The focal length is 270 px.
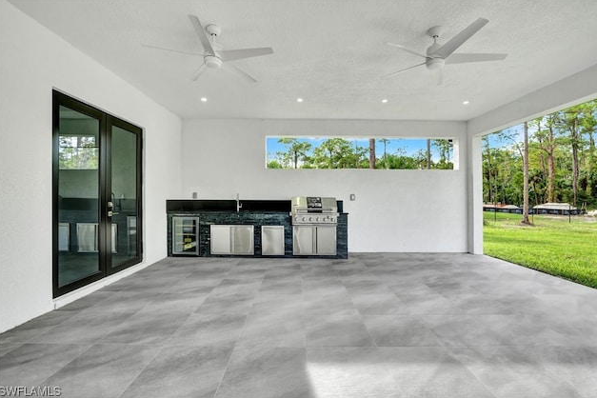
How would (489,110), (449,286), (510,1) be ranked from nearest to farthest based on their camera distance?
1. (510,1)
2. (449,286)
3. (489,110)

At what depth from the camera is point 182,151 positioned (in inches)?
236

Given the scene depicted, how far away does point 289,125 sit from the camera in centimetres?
600

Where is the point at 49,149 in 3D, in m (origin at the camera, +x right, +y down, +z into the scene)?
(-2.56, -0.50, 2.83)

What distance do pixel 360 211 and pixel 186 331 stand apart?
4377 mm

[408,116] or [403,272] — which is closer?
[403,272]

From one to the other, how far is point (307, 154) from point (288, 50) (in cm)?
311

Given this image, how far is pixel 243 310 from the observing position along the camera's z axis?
2.85 meters

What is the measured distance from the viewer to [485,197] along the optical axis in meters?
7.31

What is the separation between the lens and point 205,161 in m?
6.00

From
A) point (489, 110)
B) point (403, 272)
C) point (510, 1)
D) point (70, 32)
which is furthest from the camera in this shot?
point (489, 110)

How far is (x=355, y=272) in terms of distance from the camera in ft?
14.3

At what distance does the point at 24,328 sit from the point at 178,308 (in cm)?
126

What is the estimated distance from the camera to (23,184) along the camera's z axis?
101 inches

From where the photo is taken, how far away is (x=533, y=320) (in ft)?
8.59

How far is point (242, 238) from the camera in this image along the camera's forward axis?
5427 mm

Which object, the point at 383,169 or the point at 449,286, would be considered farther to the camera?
the point at 383,169

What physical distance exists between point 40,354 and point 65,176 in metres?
1.89

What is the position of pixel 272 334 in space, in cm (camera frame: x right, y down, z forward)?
(-22, 116, 234)

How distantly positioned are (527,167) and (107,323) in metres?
8.53

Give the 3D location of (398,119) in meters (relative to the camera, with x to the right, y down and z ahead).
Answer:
(2.18, -1.73, 5.94)

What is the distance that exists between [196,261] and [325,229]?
2514mm

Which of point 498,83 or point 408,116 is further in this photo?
point 408,116
